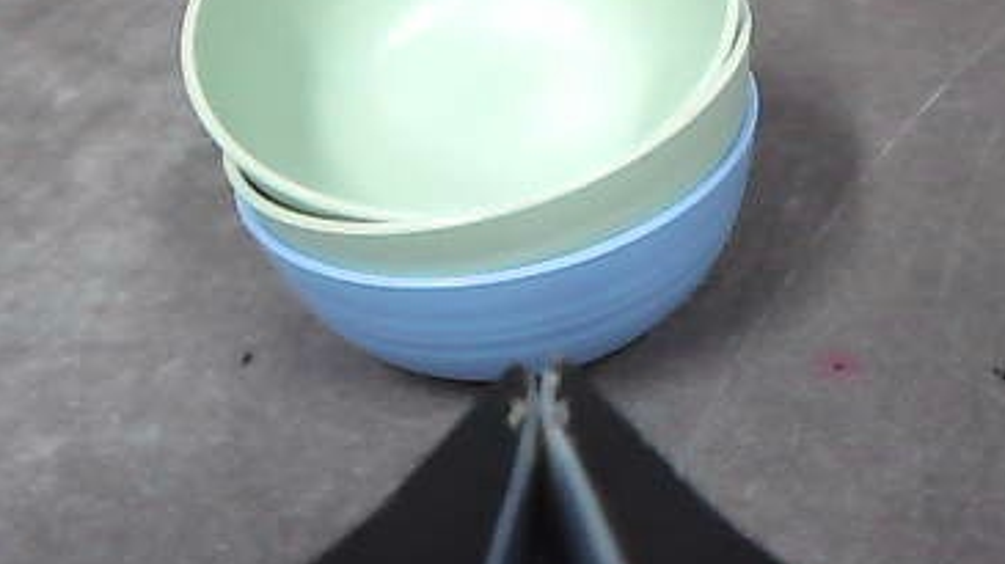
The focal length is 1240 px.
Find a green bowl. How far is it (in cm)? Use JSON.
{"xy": [455, 23], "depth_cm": 36.2}
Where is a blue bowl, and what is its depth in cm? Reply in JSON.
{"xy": [565, 309], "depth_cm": 27.7}
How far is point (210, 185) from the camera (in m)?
0.425
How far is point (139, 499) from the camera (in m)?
0.306
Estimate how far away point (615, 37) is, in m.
0.337
